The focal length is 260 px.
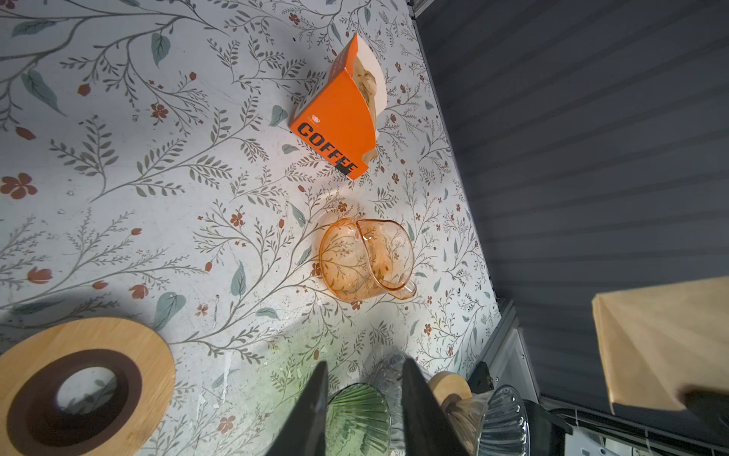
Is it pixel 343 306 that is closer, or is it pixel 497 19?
pixel 343 306

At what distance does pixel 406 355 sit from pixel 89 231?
38.8 centimetres

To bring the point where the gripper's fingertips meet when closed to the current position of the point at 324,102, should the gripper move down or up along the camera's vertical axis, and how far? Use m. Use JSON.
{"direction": "up", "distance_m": 0.175}

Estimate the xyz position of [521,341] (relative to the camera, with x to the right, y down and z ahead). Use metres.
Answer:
(0.416, 0.279, 0.675)

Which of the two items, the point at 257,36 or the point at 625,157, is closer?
the point at 257,36

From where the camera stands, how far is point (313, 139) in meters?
0.322

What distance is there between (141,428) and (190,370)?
47mm

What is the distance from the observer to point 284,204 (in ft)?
1.003

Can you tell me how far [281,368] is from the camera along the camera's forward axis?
0.279 m

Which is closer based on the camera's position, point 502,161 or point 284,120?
point 284,120

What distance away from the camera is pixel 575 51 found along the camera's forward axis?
447 mm

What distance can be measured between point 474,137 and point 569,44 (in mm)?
213

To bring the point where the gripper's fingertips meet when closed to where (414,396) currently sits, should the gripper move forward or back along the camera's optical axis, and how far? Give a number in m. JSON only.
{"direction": "back", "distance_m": 0.020}

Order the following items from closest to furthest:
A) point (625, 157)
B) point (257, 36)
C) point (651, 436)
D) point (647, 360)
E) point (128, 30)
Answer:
point (647, 360) → point (128, 30) → point (257, 36) → point (625, 157) → point (651, 436)

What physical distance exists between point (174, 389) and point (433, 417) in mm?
223

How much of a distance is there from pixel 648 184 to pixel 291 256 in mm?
597

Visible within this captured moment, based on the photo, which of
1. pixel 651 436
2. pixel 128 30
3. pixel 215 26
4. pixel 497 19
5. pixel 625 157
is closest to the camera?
pixel 128 30

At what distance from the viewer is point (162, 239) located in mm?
228

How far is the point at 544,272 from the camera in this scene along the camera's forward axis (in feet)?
1.965

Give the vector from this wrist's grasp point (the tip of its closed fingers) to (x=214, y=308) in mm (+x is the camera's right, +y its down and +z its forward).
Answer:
(-144, 21, 152)

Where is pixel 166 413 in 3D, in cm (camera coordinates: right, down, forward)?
(-16.6, 14.5, 21.3)

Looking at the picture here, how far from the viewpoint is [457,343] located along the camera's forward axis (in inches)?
19.34

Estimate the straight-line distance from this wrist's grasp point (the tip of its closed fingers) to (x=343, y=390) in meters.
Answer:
0.171

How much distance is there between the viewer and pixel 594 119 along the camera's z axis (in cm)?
45.8

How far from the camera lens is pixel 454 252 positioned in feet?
1.731

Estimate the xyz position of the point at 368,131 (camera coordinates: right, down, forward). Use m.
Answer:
(0.005, -0.101, 0.286)

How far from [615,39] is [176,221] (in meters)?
0.666
